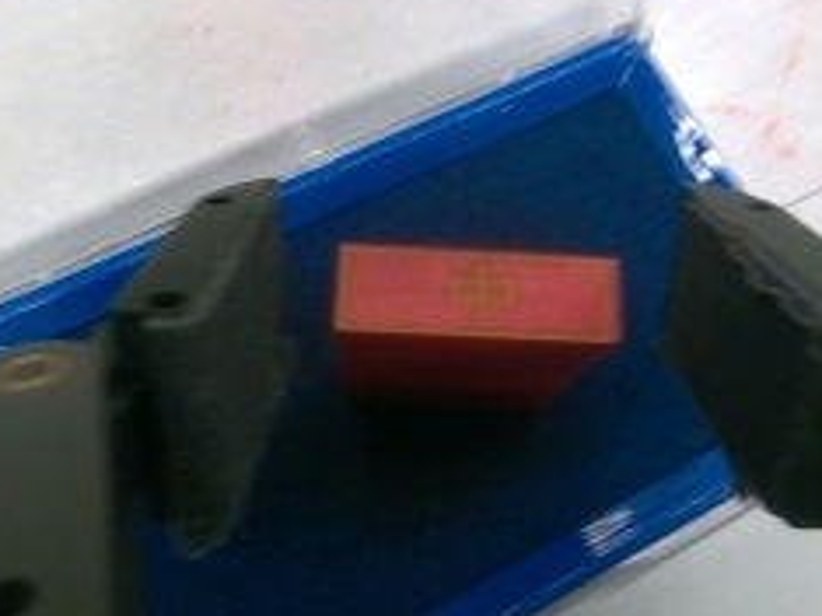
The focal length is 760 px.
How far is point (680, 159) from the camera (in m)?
0.141
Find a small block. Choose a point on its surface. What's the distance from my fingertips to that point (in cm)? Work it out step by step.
Where the fingertips would meet: pixel (460, 278), depth ≈ 10.8 cm
Small block: pixel (477, 320), depth ≈ 9.1 cm
Forward = object depth − fingertip depth = 9.1 − 10.8 = -1.7 cm
Right of the fingertips ≈ 0.1 cm
Down from the fingertips ≈ 0.6 cm
Total distance = √(forward² + right² + down²) = √((-1.7)² + 0.1² + 0.6²) = 1.8 cm
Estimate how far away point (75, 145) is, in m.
0.152
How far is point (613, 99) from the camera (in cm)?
14.4
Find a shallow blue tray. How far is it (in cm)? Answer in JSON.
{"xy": [421, 589], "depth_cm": 11.7}
